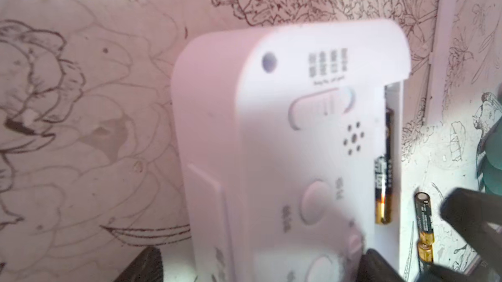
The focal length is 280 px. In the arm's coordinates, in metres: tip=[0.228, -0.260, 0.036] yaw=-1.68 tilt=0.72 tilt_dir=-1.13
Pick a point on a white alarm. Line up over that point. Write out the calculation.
White alarm: pixel (284, 97)
Where the gripper would land: (260, 265)
Error right in the picture ≈ -0.008 m (measured parallel to the ground, though from here the point appears right of the landing spot)
Error up in the picture ≈ 0.055 m
Picture right, in the arm's axes = (cos(yaw), sin(yaw)) = (cos(-1.68), sin(-1.68)) = (-0.109, -0.994)
Picture up, in the arm's axes = (-sin(yaw), cos(yaw)) = (0.994, -0.109)
Move = error right * picture right + error up * picture up = -0.008 * (-0.109, -0.994) + 0.055 * (0.994, -0.109) = (0.056, 0.002) m
New position = tip + move = (0.228, -0.260) + (0.056, 0.002) = (0.284, -0.258) m
Distance to move = sqrt(0.056^2 + 0.002^2) = 0.056 m
Lined up before moving (within 0.02 m)? 0.056 >= 0.02, so no
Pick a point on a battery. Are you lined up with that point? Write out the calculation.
Battery: pixel (422, 198)
Where the gripper would land: (260, 265)
Error right in the picture ≈ 0.173 m
Error up in the picture ≈ -0.030 m (measured parallel to the ground, though from here the point appears above the landing spot)
Picture right, in the arm's axes = (cos(yaw), sin(yaw)) = (cos(-1.68), sin(-1.68)) = (-0.109, -0.994)
Picture up, in the arm's axes = (-sin(yaw), cos(yaw)) = (0.994, -0.109)
Move = error right * picture right + error up * picture up = 0.173 * (-0.109, -0.994) + (-0.030) * (0.994, -0.109) = (-0.049, -0.169) m
New position = tip + move = (0.228, -0.260) + (-0.049, -0.169) = (0.179, -0.429) m
Distance to move = sqrt((-0.049)^2 + (-0.169)^2) = 0.176 m
Lined up (within 0.02 m)? 0.176 >= 0.02, so no
